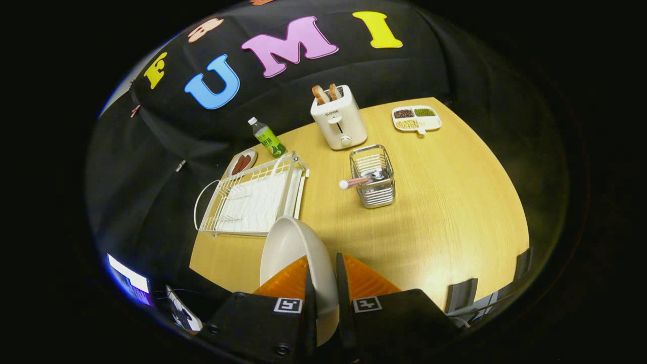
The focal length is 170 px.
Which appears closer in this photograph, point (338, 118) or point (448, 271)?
point (448, 271)

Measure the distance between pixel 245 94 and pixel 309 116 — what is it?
33.3 cm

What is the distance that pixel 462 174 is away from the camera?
0.28m

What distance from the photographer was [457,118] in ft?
1.22

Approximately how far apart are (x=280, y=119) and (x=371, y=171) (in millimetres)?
569

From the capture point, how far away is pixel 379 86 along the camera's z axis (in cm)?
57.4

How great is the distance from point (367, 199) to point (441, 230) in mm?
160

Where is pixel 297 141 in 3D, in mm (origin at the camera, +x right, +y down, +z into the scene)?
(-126, -223, 647)

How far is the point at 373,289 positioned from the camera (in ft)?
0.26

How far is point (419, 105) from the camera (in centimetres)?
44.3

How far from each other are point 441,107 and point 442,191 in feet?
1.40

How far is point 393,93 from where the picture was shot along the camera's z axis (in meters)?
0.60

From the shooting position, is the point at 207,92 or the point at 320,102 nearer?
the point at 320,102

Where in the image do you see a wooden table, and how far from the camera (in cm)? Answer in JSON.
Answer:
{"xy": [445, 212], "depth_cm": 25.4}

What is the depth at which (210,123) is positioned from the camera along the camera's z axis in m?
0.66

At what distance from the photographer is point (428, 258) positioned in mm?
218

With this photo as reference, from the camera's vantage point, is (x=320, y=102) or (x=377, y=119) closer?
(x=320, y=102)

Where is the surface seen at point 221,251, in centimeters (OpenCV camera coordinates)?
(-36.6, 24.7, 44.3)
